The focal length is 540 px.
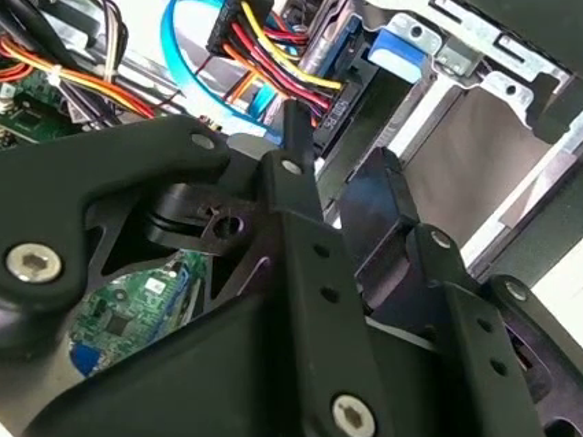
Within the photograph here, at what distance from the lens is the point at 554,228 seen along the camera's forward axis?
0.175 meters

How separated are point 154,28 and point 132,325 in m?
0.232

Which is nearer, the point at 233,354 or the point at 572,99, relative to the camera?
the point at 233,354

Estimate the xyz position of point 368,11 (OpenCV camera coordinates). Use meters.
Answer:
(0.024, -0.065, 0.166)

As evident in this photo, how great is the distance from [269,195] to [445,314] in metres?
0.040

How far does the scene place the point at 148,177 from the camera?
0.314 ft

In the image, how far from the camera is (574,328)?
0.424m

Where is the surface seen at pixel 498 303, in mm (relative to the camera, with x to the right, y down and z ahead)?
(44, 18, 117)

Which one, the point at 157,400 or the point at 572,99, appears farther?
the point at 572,99

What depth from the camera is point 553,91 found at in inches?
6.23

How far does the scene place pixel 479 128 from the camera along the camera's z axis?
10.70 inches

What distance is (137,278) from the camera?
406 millimetres

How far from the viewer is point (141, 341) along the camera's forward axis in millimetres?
441

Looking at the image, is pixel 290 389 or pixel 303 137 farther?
pixel 303 137

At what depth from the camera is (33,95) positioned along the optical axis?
0.333m

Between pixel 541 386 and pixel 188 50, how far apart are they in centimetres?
28.1

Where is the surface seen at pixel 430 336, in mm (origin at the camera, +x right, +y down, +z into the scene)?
(26, 22, 102)

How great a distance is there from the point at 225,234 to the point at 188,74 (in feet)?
0.239

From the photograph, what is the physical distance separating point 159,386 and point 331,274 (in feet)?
0.107

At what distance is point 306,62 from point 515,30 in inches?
2.77

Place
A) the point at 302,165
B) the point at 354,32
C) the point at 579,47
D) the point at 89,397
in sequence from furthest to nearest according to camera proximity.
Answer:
the point at 354,32
the point at 579,47
the point at 302,165
the point at 89,397

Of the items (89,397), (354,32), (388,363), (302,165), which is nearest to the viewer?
(89,397)

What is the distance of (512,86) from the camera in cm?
16.6
